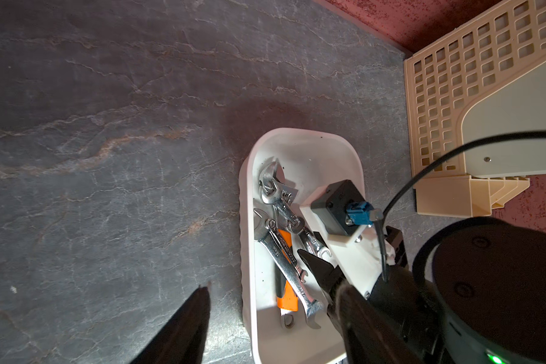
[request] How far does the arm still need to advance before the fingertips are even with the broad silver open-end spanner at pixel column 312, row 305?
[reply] 0.109 metres
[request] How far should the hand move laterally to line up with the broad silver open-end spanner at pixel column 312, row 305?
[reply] 0.050 metres right
